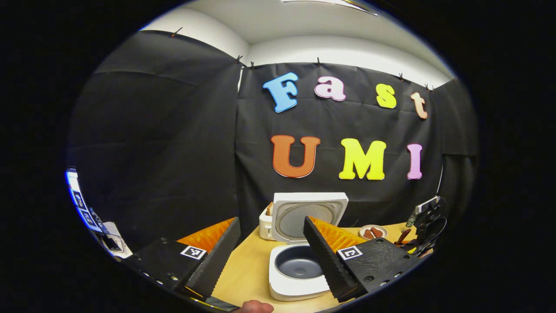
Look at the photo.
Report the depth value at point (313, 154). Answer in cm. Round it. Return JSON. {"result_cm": 87}
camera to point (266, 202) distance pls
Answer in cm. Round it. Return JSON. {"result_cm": 91}
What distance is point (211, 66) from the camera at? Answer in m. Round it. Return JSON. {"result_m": 0.61}
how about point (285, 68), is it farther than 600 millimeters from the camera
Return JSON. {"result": true}
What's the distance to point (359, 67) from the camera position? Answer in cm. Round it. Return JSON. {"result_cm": 75}
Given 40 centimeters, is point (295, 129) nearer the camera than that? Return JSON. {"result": false}
